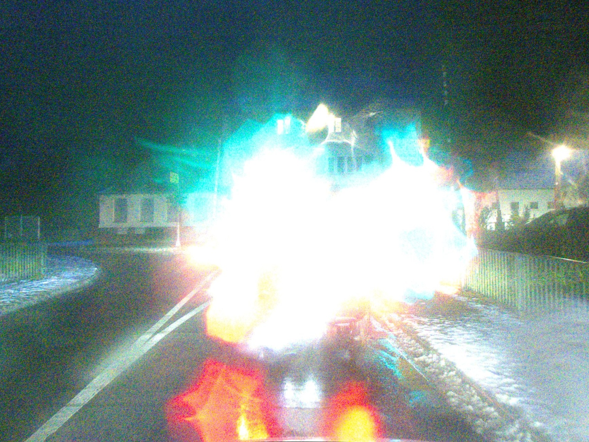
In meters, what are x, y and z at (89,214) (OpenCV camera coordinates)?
(-20.40, -0.64, 59.16)

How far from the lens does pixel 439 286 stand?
517 inches

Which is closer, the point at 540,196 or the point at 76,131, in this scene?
the point at 540,196

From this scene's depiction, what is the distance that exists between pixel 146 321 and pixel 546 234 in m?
9.86

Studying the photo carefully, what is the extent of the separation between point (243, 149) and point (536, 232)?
1442 inches

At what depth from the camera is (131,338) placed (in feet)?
26.2

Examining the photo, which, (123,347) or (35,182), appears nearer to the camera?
(123,347)

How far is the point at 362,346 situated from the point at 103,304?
5.97 meters

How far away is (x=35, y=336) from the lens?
845 cm

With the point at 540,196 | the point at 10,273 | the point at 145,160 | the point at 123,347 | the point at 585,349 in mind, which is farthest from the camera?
the point at 145,160

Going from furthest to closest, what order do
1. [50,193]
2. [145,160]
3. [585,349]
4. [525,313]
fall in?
[145,160] > [50,193] > [525,313] > [585,349]

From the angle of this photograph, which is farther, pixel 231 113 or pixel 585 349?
pixel 231 113

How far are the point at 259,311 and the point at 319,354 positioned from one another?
87 centimetres

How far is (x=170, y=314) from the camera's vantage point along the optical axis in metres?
10.1

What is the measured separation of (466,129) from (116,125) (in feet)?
195

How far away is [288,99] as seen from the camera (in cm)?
5069

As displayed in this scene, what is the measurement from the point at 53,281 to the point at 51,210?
4744 cm

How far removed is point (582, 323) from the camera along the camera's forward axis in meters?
7.28

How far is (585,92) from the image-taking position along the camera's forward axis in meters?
13.6

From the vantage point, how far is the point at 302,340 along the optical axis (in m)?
7.26

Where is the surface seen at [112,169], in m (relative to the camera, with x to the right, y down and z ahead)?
(-20.02, -5.41, 65.30)

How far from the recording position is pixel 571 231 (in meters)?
13.3

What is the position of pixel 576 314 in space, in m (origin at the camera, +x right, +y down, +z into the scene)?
(3.50, 1.11, 7.36)
